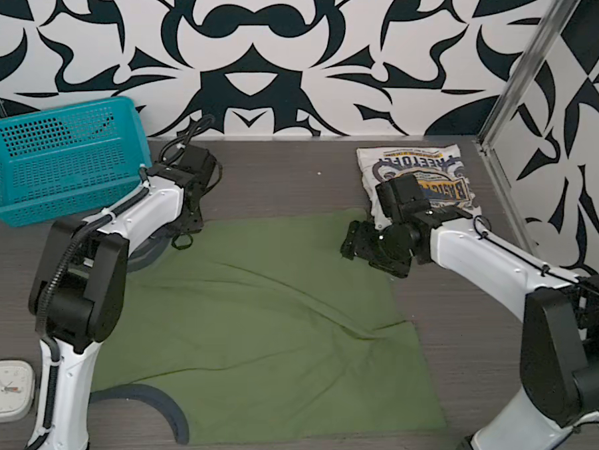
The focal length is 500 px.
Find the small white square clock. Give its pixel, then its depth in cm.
(2, 391), 82.4 cm
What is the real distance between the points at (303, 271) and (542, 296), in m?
0.540
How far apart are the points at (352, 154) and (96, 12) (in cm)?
64.6
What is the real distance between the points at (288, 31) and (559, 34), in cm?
54.7
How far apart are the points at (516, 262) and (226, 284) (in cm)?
54.4
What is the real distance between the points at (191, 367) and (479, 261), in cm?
50.5
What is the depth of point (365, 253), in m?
0.846
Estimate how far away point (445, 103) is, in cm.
120.2
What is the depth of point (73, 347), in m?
0.571
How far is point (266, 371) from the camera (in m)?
0.864
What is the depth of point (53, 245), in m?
0.578
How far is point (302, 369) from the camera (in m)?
0.871
